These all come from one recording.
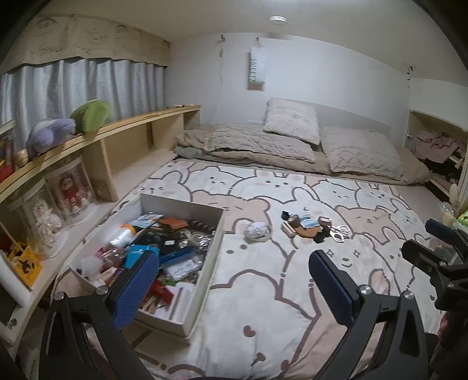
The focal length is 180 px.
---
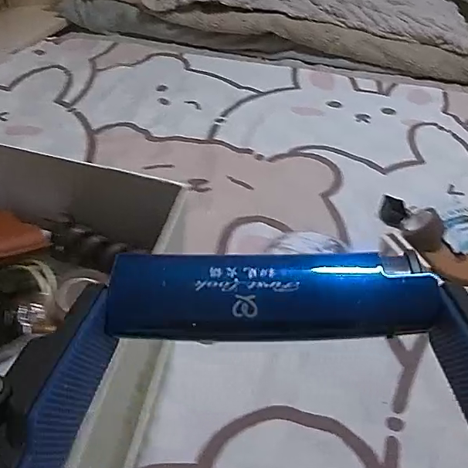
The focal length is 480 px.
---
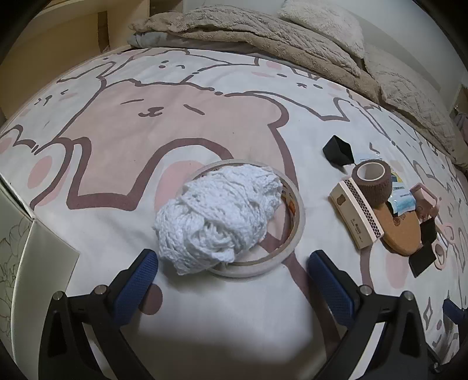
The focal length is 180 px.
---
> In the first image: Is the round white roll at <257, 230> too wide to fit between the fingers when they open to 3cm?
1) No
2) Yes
2) Yes
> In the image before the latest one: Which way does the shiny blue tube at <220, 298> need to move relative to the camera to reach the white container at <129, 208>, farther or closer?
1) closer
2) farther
2) farther
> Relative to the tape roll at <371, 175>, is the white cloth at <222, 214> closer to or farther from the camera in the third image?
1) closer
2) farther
1) closer
